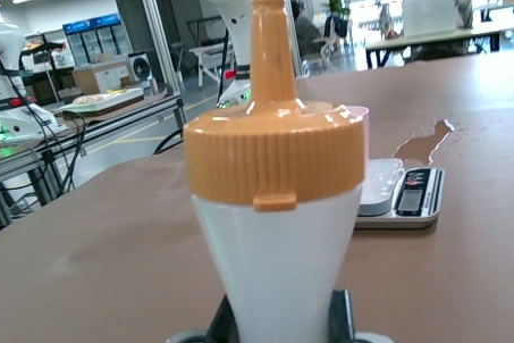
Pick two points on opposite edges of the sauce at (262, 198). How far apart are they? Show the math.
Actual size ≈ 4.4 cm
Edges: (192, 198), (359, 198)
Apparent size = 359 - 192 = 167 px
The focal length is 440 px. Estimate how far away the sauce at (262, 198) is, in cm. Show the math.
Depth = focal length * actual size / apparent size = 440 * 4.4 / 167 = 11.6 cm
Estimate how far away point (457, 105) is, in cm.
97.7
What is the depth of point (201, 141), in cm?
10.8
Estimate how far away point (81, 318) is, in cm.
42.9
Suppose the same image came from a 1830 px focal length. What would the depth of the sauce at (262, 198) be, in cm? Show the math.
Depth = focal length * actual size / apparent size = 1830 * 4.4 / 167 = 48.2 cm
